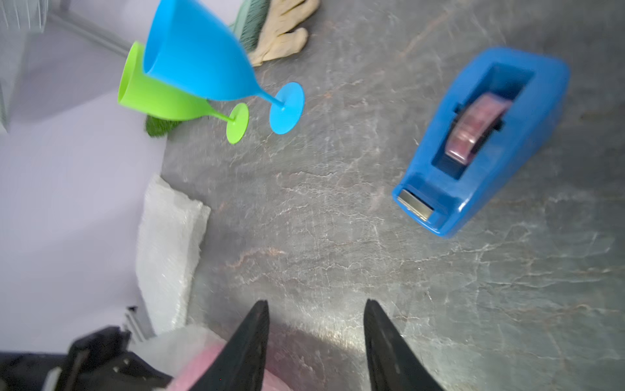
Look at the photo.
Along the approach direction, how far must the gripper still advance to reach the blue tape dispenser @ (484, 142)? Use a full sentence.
Measured along the approach axis, the fingertips are short of the blue tape dispenser @ (484, 142) by 2.8 in.
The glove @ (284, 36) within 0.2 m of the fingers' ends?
No.
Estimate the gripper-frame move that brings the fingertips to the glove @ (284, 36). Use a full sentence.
In the gripper's own frame, the offset from the fingertips to the glove @ (284, 36) is 2.0 in to the left, 5.3 in up and 13.7 in forward.
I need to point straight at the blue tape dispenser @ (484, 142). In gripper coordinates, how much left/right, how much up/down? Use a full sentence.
Aligning the claw with the blue tape dispenser @ (484, 142) in the gripper's frame takes 4.1 in to the right and 2.0 in up.
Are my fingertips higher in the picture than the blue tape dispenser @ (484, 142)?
No.
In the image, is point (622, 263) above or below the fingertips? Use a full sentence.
In the image, point (622, 263) is above the fingertips.
